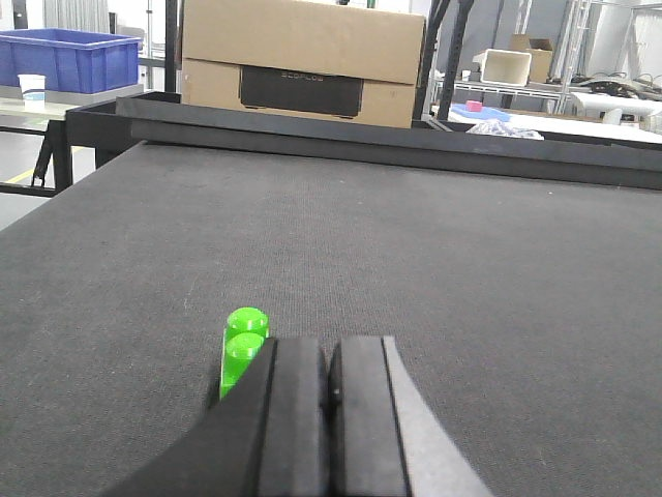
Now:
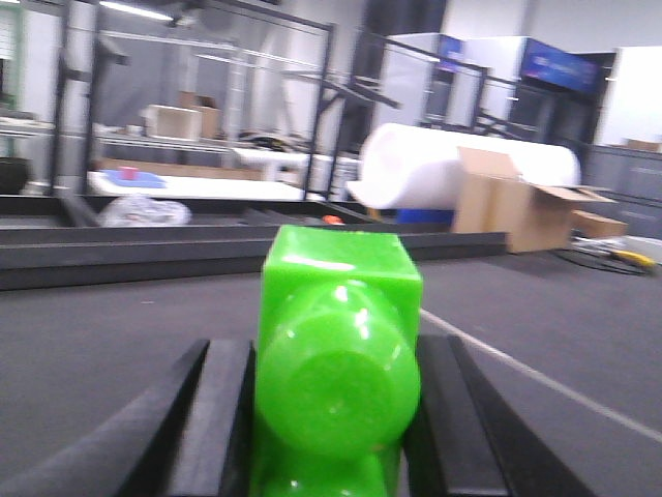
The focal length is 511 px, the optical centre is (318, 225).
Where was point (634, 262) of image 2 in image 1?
out of view
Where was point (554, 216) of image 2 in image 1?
out of view
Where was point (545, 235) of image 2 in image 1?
out of view
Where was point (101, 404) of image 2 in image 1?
[219, 234]
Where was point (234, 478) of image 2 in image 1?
on the gripper
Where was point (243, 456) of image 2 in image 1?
on the gripper
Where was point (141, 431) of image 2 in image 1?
on the gripper
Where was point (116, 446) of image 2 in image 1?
on the gripper
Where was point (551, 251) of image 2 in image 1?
out of view
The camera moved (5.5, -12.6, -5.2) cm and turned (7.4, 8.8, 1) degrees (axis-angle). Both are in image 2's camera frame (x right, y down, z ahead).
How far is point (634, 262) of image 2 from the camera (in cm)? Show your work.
Match in image 1: out of view, so can't triangulate
Depth ≈ 179.6 cm
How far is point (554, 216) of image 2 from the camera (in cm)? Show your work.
Match in image 1: out of view, so can't triangulate
Depth ≈ 181.1 cm
